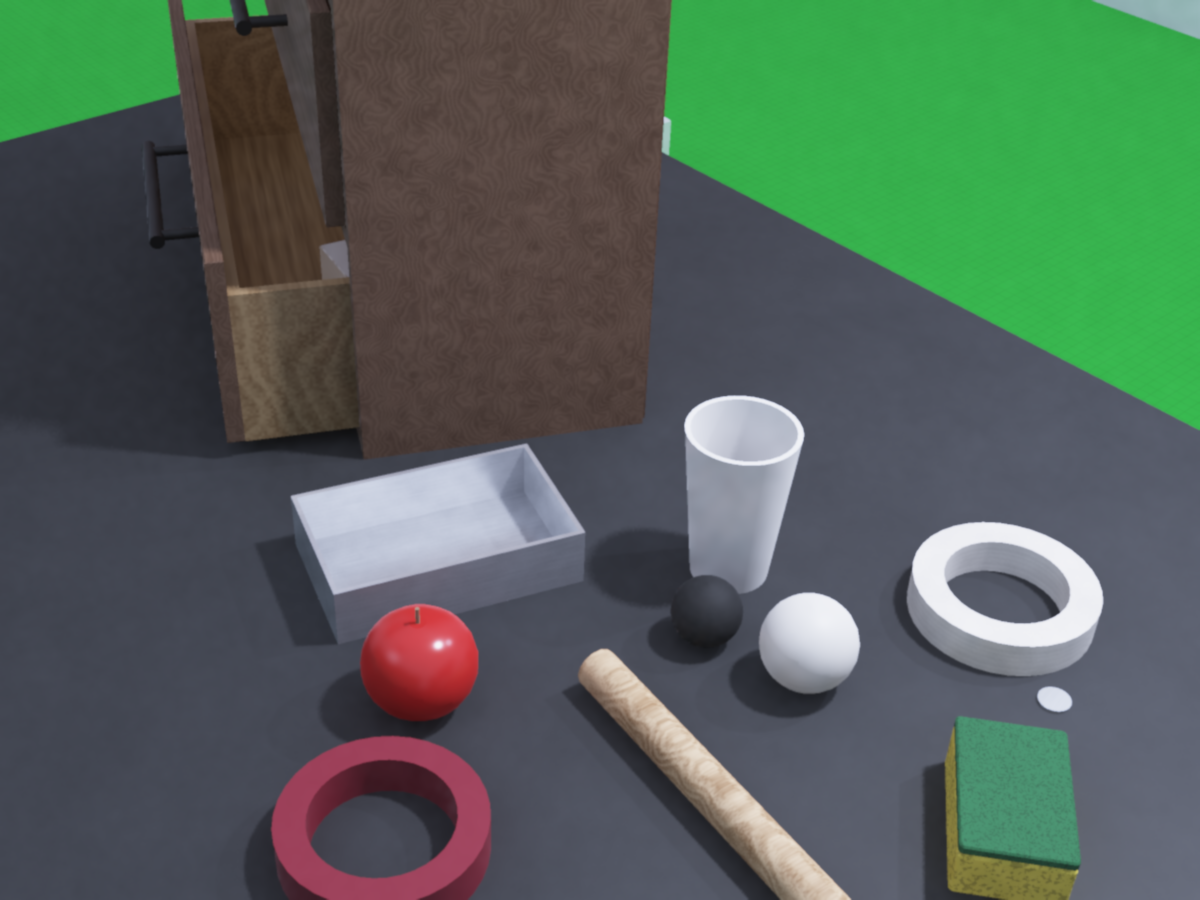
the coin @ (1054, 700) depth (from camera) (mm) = 889
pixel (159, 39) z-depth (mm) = 3976
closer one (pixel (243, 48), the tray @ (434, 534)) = tray @ (434, 534)
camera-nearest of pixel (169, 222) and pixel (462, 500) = pixel (462, 500)
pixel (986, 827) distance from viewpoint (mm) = 768
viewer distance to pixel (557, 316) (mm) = 1028
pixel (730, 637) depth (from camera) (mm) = 903
